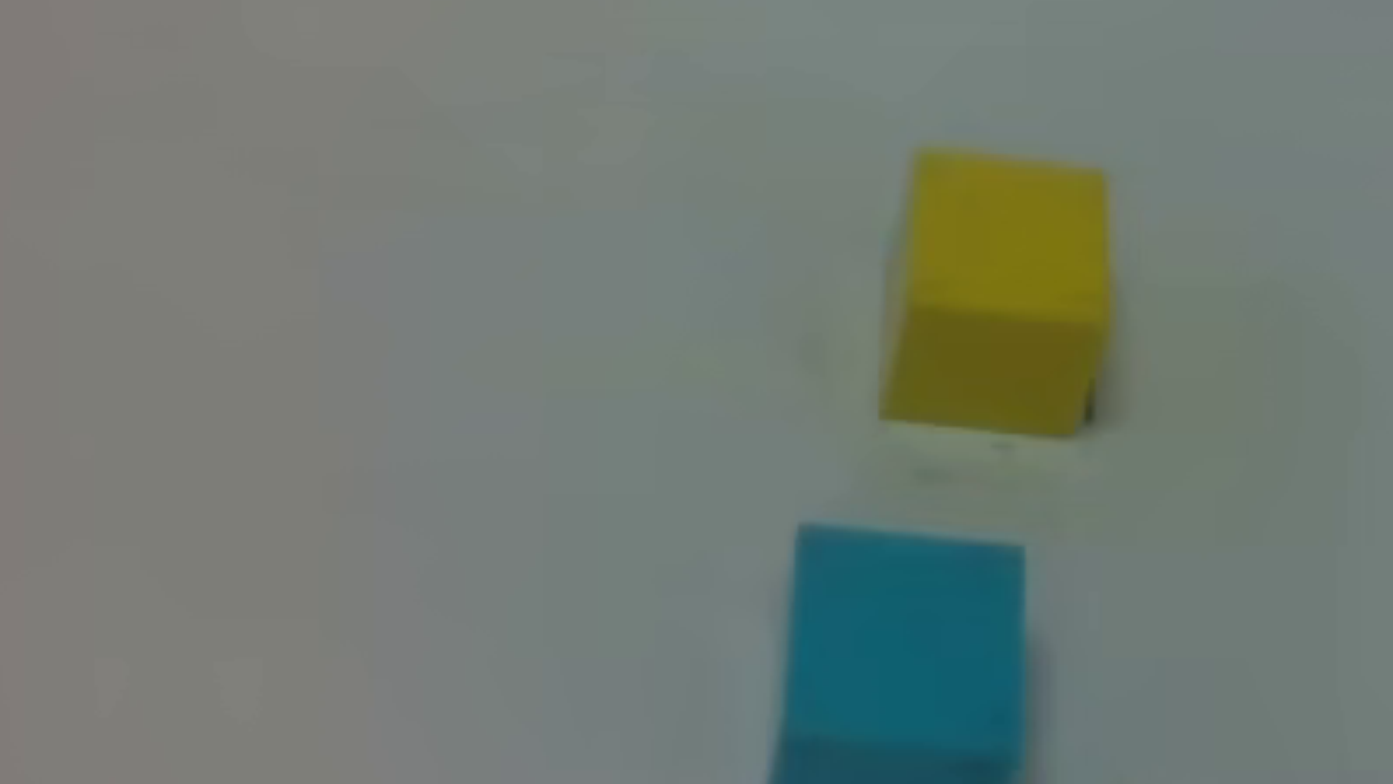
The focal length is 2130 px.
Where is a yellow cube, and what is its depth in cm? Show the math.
Position in the image: (1002, 299)
Edges: (985, 429), (1015, 162)
Span in the image = √((1015 − 985)² + (429 − 162)²) = 269 px
Physical span ≈ 5.5 cm
Depth = focal length × physical span / span in the image = 2130 × 5.5 / 269 = 43.6 cm
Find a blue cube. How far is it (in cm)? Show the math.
Position in the image: (901, 712)
Edges: (789, 675), (1022, 699)
Span in the image = √((1022 − 789)² + (699 − 675)²) = 234 px
Physical span ≈ 3.9 cm
Depth = focal length × physical span / span in the image = 2130 × 3.9 / 234 = 35.5 cm
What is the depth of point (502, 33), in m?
0.479
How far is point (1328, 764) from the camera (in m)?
0.406
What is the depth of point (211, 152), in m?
0.443
